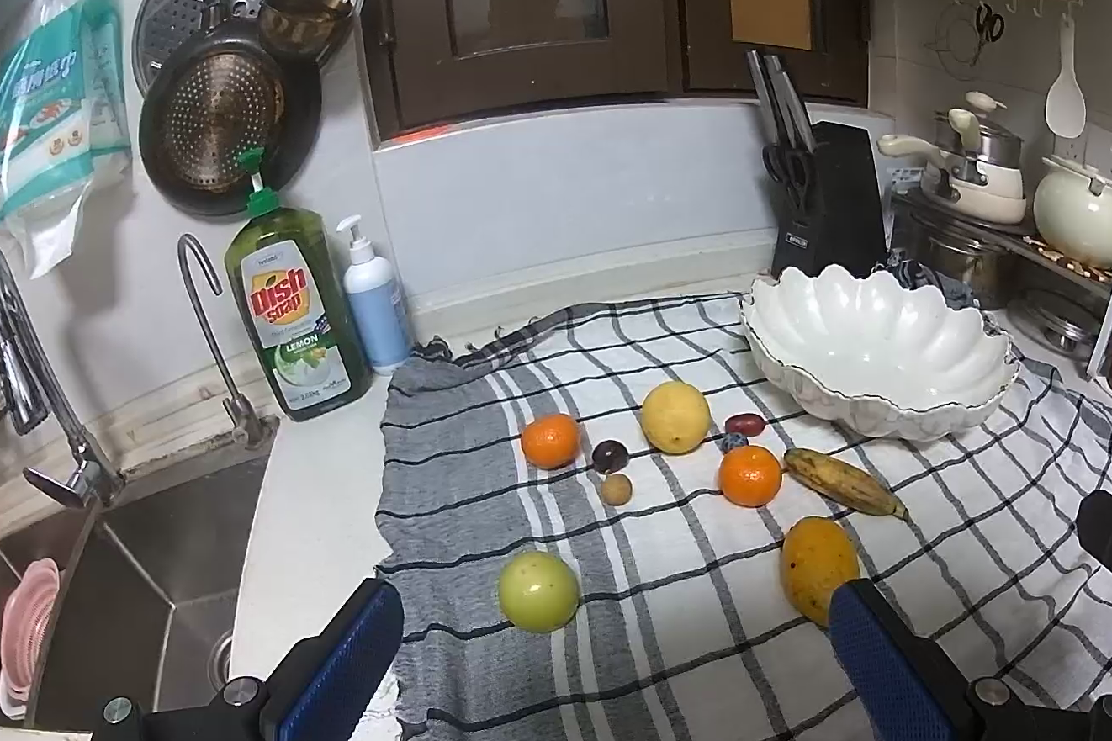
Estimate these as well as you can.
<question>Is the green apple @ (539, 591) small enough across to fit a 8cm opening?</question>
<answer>Yes</answer>
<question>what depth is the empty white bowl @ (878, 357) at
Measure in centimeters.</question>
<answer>It's about 51.4cm away.</answer>
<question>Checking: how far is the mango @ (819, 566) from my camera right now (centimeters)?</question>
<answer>Maybe 28.3cm.</answer>
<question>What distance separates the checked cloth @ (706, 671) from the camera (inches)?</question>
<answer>I'd say 10.7in.</answer>
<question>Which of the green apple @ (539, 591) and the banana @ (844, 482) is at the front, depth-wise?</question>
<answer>That would be the green apple.</answer>
